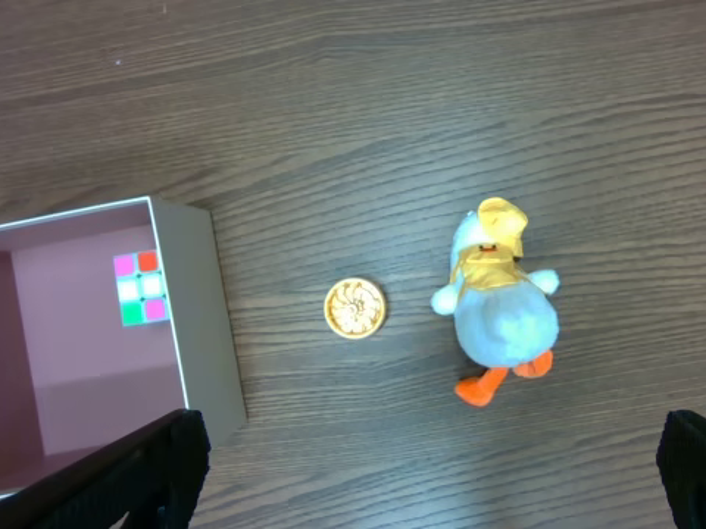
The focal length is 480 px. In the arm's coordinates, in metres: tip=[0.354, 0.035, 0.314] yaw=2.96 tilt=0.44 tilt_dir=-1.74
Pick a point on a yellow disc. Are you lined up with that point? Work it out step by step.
Yellow disc: at (356, 303)
Going straight down, the gripper lands at: (428, 306)
Offset right in the image ≈ -0.060 m
Offset up in the image ≈ 0.003 m
Image right, in the arm's axes = (cos(yaw), sin(yaw)) = (cos(2.96), sin(2.96)) = (-0.984, 0.181)
Image up, in the arm's axes = (-sin(yaw), cos(yaw)) = (-0.181, -0.984)
Move = offset right × image right + offset up × image up = -0.060 × (-0.984, 0.181) + 0.003 × (-0.181, -0.984) = (0.058, -0.014) m
New position = tip + move = (0.354, 0.035) + (0.058, -0.014) = (0.412, 0.021) m
Length of the move = √(0.058² + (-0.014)²) = 0.060 m
Lined up (within 0.02 m)? 0.060 ≥ 0.02, so no
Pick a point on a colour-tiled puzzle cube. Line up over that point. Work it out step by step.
Colour-tiled puzzle cube: at (140, 279)
Going straight down, the gripper lands at: (428, 306)
Offset right in the image ≈ -0.225 m
Offset up in the image ≈ 0.022 m
Image right, in the arm's axes = (cos(yaw), sin(yaw)) = (cos(2.96), sin(2.96)) = (-0.984, 0.181)
Image up, in the arm's axes = (-sin(yaw), cos(yaw)) = (-0.181, -0.984)
Move = offset right × image right + offset up × image up = -0.225 × (-0.984, 0.181) + 0.022 × (-0.181, -0.984) = (0.217, -0.062) m
New position = tip + move = (0.354, 0.035) + (0.217, -0.062) = (0.571, -0.027) m
Length of the move = √(0.217² + (-0.062)²) = 0.226 m
Lined up before the move (within 0.02 m)? 0.226 ≥ 0.02, so no
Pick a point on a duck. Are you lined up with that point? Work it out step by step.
Duck: at (493, 296)
Going straight down, the gripper lands at: (428, 306)
Offset right in the image ≈ 0.047 m
Offset up in the image ≈ 0.014 m
Image right, in the arm's axes = (cos(yaw), sin(yaw)) = (cos(2.96), sin(2.96)) = (-0.984, 0.181)
Image up, in the arm's axes = (-sin(yaw), cos(yaw)) = (-0.181, -0.984)
Move = offset right × image right + offset up × image up = 0.047 × (-0.984, 0.181) + 0.014 × (-0.181, -0.984) = (-0.049, -0.005) m
New position = tip + move = (0.354, 0.035) + (-0.049, -0.005) = (0.305, 0.030) m
Length of the move = √((-0.049)² + (-0.005)²) = 0.049 m
Lined up (within 0.02 m)? 0.049 ≥ 0.02, so no
